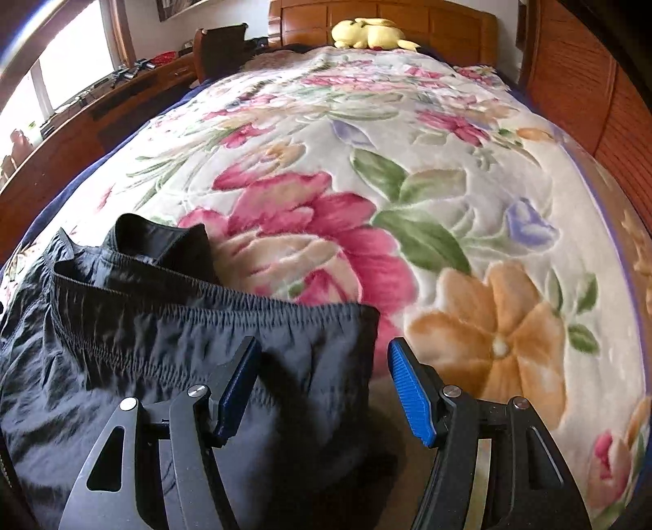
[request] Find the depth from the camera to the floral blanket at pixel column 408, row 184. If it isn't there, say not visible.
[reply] From the viewpoint of this photo, the floral blanket at pixel column 408, row 184 is 30.2 centimeters away.
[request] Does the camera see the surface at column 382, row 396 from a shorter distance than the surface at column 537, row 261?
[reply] Yes
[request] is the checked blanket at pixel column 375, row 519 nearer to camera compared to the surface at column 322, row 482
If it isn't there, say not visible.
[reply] not visible
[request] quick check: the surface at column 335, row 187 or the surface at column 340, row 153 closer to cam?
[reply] Looking at the surface at column 335, row 187 and the surface at column 340, row 153, what sits nearer the lens is the surface at column 335, row 187.
